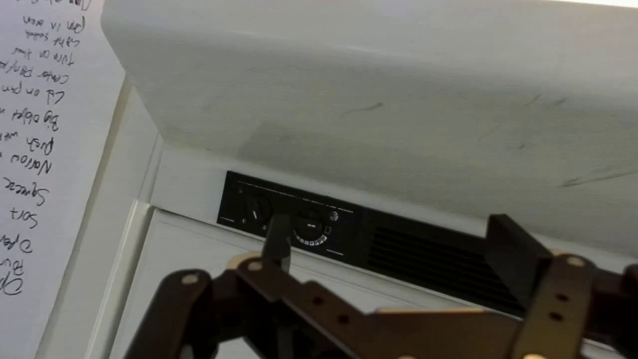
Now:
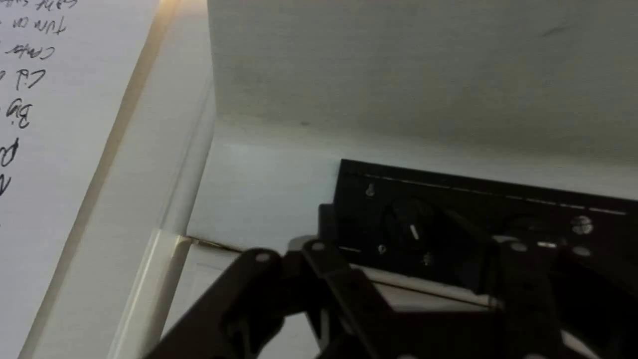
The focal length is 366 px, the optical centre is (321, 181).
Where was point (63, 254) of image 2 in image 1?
[85, 210]
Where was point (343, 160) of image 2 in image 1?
[228, 171]
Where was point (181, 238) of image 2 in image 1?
[149, 205]
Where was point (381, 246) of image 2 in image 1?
[243, 219]
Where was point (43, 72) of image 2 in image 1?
[63, 92]
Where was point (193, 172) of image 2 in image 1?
[154, 167]
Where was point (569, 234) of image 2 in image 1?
[326, 220]
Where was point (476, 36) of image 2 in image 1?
[260, 133]
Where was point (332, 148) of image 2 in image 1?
[223, 162]
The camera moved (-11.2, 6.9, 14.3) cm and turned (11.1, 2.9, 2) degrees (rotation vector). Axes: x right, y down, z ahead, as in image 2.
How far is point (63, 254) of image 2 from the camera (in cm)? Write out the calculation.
Same point in image 1: (85, 210)
Lens distortion: small
Without the rotation = (85, 210) rotated by (-11.1, -2.9, -2) degrees = (51, 295)
Parallax in y = 295 − 254 = 41 px
Pixels from centre = 295 − 181 = 114 px
Depth = (focal length × move down − pixels from centre × move ahead) ÷ parallax = (366 × 6.9 − 114 × 14.3) ÷ 41 = (2525.4 − 1630.2) ÷ 41 = 895.2 ÷ 41 = 21.8 cm
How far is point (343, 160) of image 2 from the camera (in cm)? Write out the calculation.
Same point in image 1: (228, 171)
Lens distortion: small
Without the rotation = (228, 171) rotated by (-11.1, -2.9, -2) degrees = (207, 247)
Parallax in x = 207 − 343 = -136 px
Pixels from centre = 207 − 321 = -114 px
Depth = (focal length × move right − pixels from centre × move ahead) ÷ parallax = (366 × (-11.2) − (-114) × 14.3) ÷ (-136) = (-4099.2 − (-1630.2)) ÷ (-136) = -2469 ÷ (-136) = 18.2 cm
